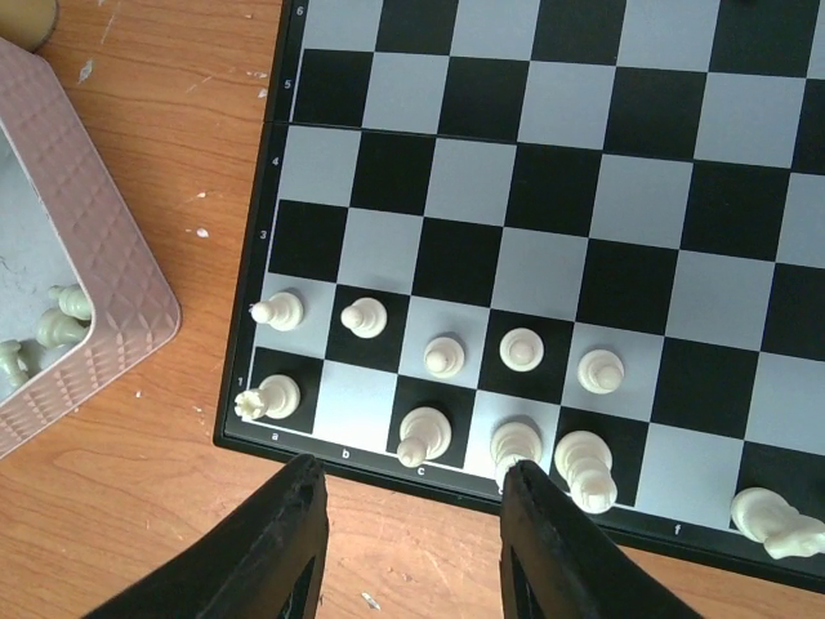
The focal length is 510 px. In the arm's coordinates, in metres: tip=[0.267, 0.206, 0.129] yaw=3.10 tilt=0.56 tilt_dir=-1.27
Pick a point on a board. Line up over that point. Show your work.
Board: pixel (554, 194)
Going straight down, the gripper lands at: (474, 402)
Gap right in the image ≈ 0.031 m
Gap up in the image ≈ 0.078 m
Image right, in the arm's axes = (cos(yaw), sin(yaw)) = (cos(3.10), sin(3.10)) = (-0.999, 0.042)
Image up, in the arm's axes = (-sin(yaw), cos(yaw)) = (-0.042, -0.999)
Move = gap right · image right + gap up · image up = 0.031 · (-0.999, 0.042) + 0.078 · (-0.042, -0.999) = (-0.034, -0.077) m
Goal = tip + move = (0.267, 0.206) + (-0.034, -0.077) = (0.233, 0.129) m
Distance to move = √((-0.034)² + (-0.077)²) = 0.084 m
Already lined up (within 0.02 m)? 0.084 ≥ 0.02, so no
